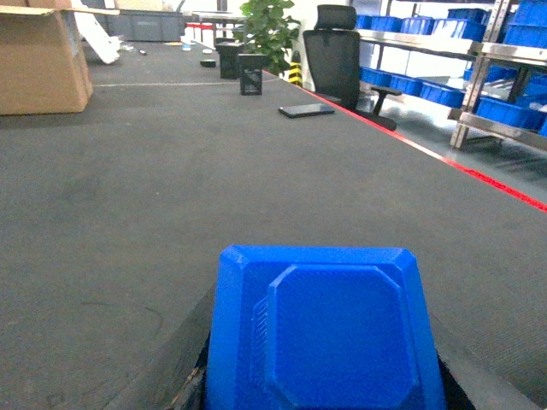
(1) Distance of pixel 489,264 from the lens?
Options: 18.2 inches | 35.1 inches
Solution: 18.2 inches
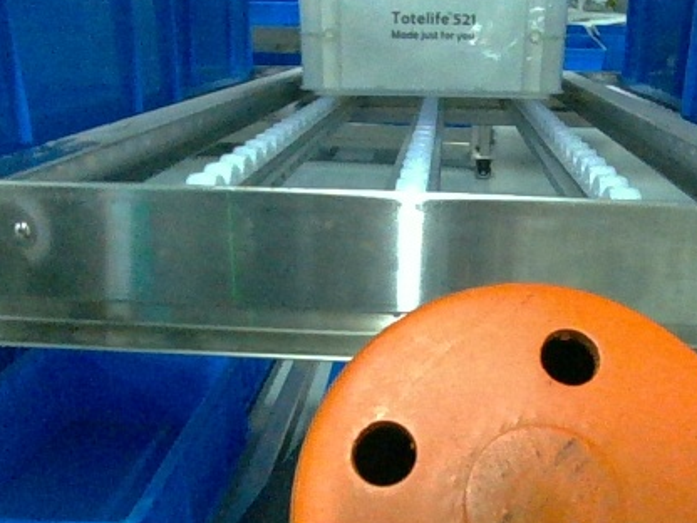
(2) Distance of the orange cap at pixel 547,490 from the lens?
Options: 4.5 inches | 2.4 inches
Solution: 2.4 inches
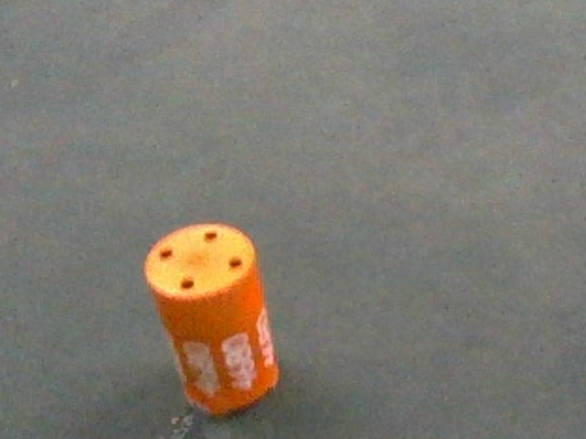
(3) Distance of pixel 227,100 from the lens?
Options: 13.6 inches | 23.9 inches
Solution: 23.9 inches
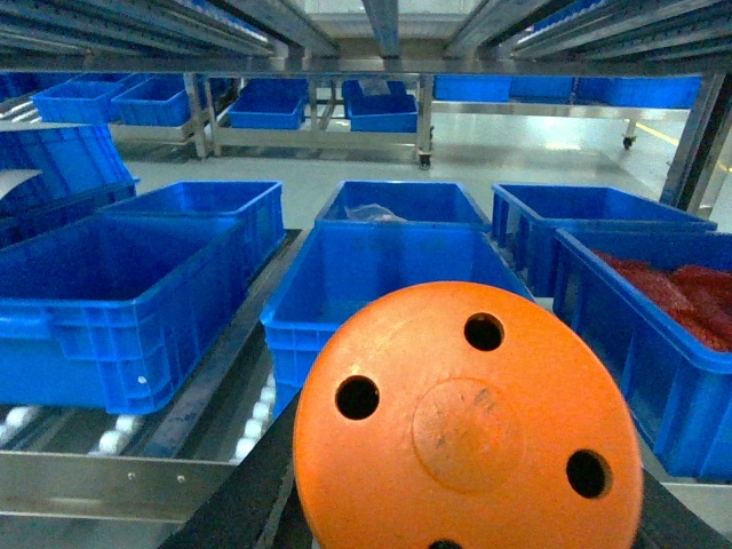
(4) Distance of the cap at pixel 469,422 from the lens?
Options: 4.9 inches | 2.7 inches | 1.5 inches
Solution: 2.7 inches
